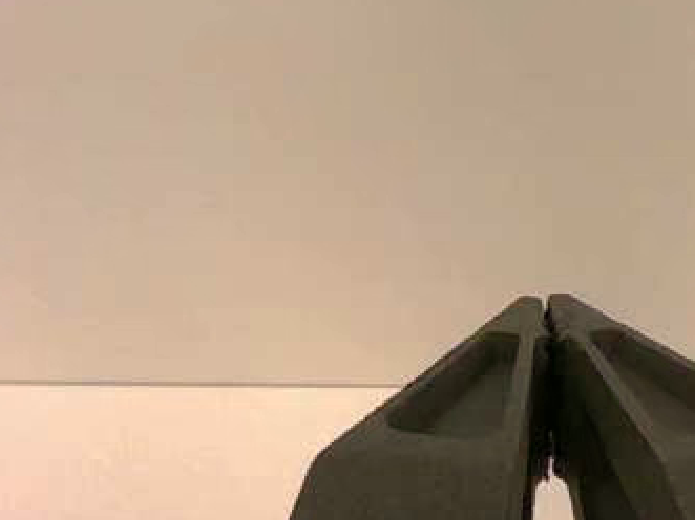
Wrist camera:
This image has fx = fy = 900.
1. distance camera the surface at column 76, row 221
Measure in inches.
23.0 inches.
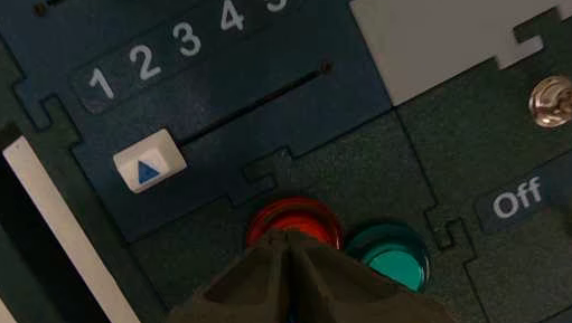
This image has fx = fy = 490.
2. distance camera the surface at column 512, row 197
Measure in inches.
6.8 inches.
